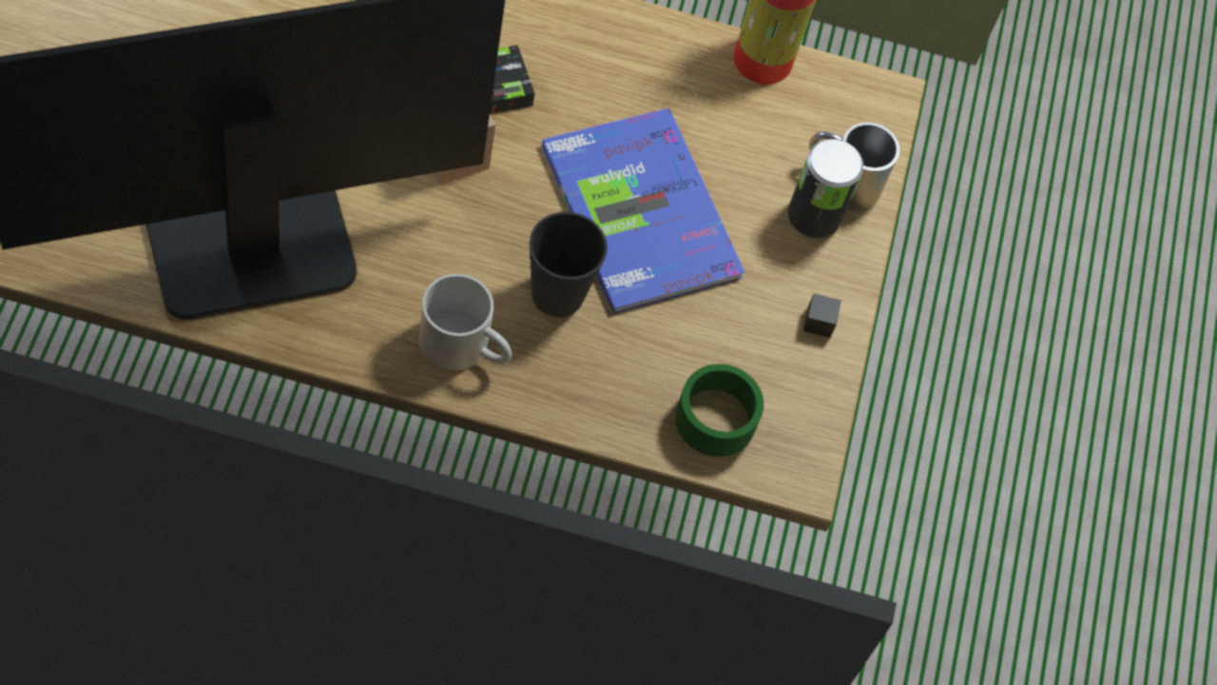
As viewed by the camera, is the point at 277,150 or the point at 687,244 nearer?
the point at 277,150

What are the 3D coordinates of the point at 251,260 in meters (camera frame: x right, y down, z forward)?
(-0.405, -0.093, 2.371)

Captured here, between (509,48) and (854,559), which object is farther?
(854,559)

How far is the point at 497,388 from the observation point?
234.9cm

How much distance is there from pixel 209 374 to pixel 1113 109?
5.568 ft

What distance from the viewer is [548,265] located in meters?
2.412

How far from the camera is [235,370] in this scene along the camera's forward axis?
3.330 metres

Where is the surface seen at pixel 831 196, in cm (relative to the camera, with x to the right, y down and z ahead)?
(25.8, -16.9, 241.3)

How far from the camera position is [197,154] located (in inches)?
86.74

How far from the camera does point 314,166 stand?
2.289 m

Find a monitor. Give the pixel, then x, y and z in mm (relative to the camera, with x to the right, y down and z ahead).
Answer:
(243,138), at (-376, -210, 2155)

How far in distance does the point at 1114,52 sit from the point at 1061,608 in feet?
3.703

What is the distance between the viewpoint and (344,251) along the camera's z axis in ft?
7.863

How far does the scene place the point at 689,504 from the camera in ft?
10.893

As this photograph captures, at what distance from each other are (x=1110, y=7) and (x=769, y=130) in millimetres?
1590

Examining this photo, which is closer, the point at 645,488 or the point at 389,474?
the point at 389,474

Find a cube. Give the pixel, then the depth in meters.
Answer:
(821, 315), 2.410 meters

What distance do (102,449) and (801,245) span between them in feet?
3.087

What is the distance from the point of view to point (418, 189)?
246.1 centimetres
